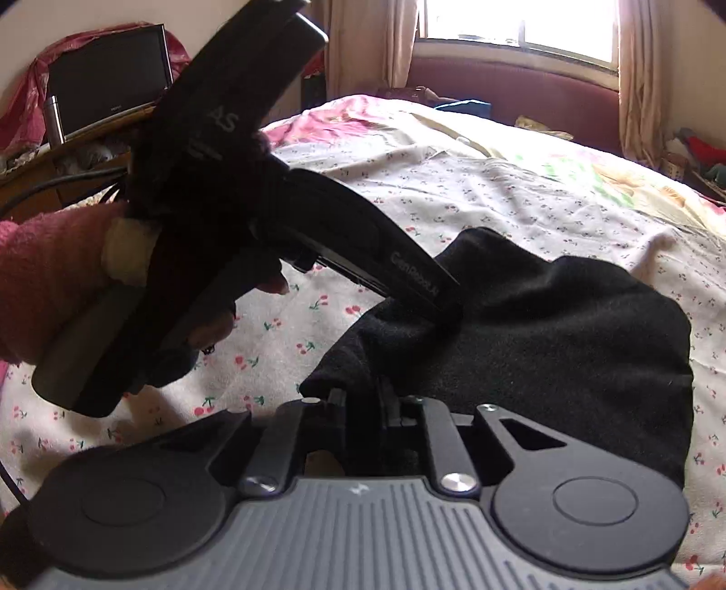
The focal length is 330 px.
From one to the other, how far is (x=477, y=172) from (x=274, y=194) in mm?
501

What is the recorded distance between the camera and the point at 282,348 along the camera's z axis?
222 millimetres

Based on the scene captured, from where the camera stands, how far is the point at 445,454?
66 mm

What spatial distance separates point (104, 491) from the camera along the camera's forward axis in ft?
0.14

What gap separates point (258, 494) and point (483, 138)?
0.82m

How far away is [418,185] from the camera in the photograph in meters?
0.46

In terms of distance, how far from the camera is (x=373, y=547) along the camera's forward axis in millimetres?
42

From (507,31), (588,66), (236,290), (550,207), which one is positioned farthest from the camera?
(507,31)

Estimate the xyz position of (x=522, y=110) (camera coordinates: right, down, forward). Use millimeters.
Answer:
(977, -1152, 1601)

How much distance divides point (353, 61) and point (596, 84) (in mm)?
1581

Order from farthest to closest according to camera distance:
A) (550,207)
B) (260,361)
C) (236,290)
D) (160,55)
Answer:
1. (160,55)
2. (550,207)
3. (260,361)
4. (236,290)

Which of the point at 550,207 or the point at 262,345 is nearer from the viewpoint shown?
the point at 262,345

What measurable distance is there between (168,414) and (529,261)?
24.4 centimetres

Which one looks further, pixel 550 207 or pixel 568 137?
pixel 568 137

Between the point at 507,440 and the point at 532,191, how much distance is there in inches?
19.31

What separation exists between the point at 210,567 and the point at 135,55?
5.691ft

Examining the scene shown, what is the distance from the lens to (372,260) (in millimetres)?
112

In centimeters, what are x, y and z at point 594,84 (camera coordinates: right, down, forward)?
(141.6, -131.5, 131.7)

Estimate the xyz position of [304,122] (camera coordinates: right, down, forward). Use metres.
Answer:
(-0.160, -0.537, 0.892)

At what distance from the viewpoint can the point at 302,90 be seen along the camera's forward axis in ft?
6.83

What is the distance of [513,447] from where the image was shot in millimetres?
64

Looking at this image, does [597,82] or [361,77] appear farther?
[361,77]

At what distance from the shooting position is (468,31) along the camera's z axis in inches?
65.32
